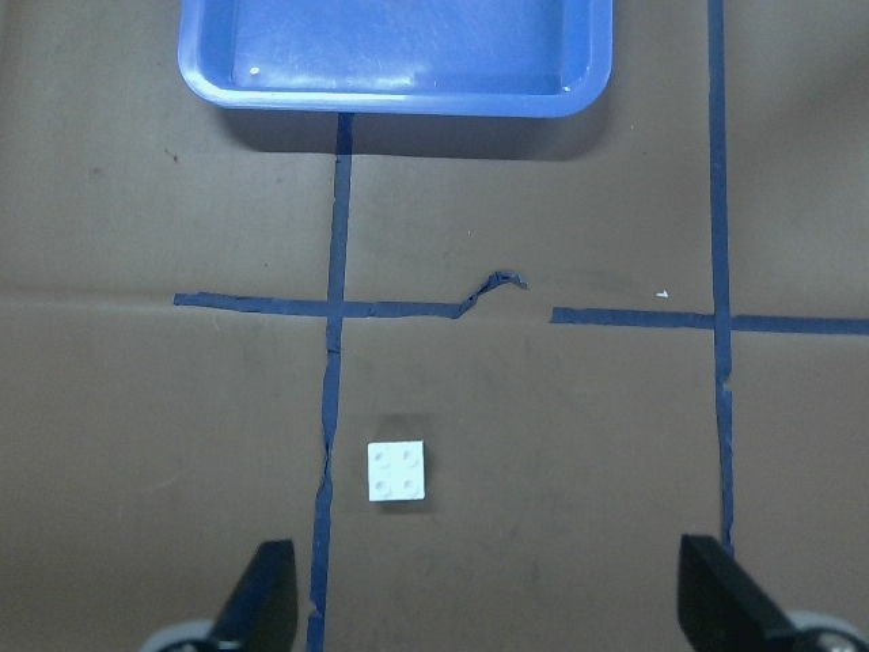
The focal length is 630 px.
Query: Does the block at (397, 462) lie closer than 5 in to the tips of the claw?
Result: no
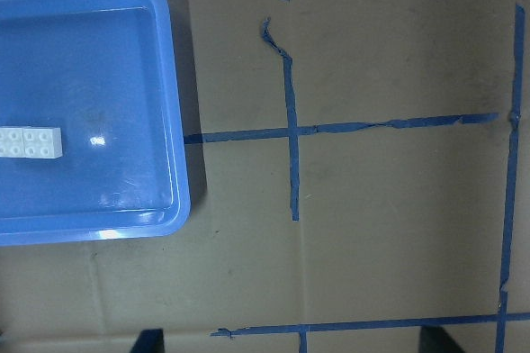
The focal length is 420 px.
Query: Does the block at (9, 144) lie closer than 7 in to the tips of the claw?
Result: no
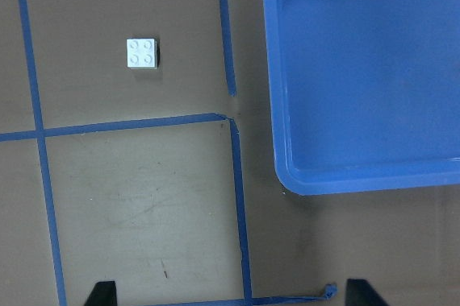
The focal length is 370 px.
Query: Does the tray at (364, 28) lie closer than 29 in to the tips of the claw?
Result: yes
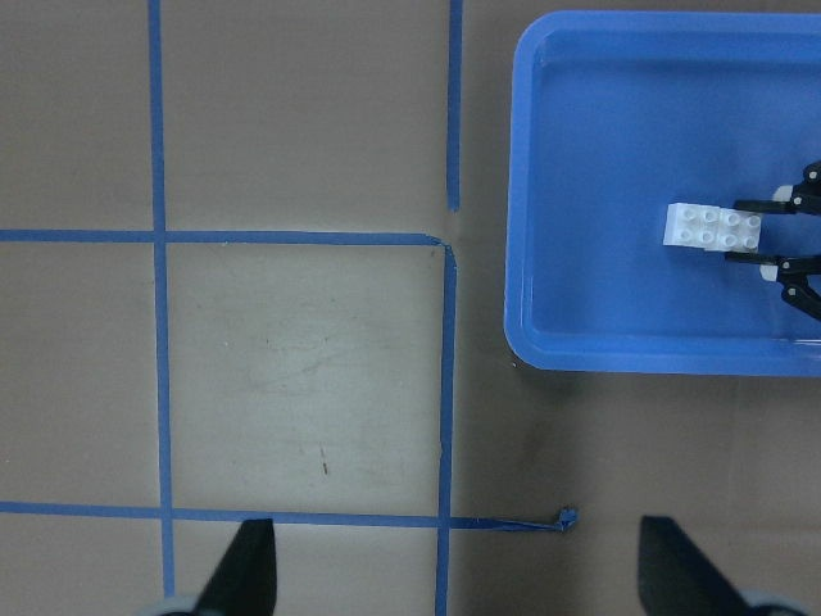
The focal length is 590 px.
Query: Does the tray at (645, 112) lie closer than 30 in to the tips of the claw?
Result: yes
